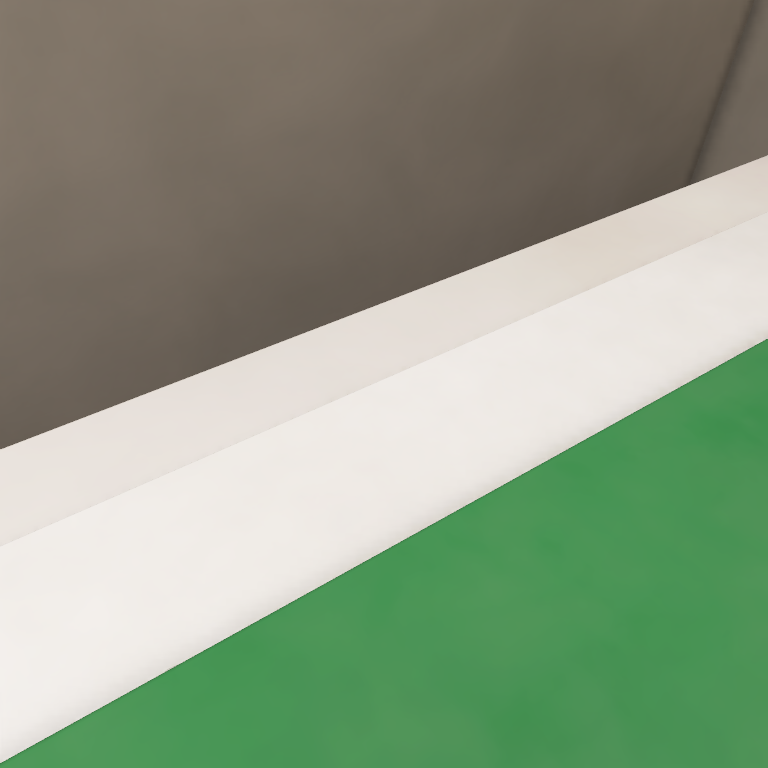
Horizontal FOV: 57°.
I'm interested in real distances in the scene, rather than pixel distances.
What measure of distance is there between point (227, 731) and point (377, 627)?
2.00 inches

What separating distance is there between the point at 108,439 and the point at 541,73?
4.011 feet

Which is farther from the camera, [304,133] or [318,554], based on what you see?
[304,133]

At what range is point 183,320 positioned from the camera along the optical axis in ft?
3.85

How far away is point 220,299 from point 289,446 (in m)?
0.95

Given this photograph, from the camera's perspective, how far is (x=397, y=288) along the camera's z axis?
1418 mm

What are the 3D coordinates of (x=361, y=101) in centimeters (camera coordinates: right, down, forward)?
(-3.5, -44.1, 111.1)

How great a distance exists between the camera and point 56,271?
99.9 cm

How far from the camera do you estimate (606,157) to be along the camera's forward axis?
1540mm

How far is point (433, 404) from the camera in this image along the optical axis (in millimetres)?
303

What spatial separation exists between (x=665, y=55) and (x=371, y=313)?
1391 mm

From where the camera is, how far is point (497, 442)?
0.946ft

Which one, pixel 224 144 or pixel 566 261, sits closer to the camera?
pixel 566 261

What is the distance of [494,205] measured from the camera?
1.43m

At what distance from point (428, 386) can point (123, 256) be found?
0.86 metres

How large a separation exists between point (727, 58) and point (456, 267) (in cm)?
77.5

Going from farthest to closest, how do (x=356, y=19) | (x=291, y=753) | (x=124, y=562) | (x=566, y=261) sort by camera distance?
(x=356, y=19) → (x=566, y=261) → (x=124, y=562) → (x=291, y=753)

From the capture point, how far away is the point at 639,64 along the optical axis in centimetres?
141.9

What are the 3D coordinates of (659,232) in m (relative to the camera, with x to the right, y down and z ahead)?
(0.159, -0.088, 0.412)

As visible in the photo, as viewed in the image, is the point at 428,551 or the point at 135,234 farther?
the point at 135,234

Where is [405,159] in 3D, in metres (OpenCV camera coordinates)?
(0.037, -0.388, 1.230)

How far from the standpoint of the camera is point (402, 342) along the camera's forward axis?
1.103 feet

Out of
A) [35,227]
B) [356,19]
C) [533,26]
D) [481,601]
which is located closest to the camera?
[481,601]
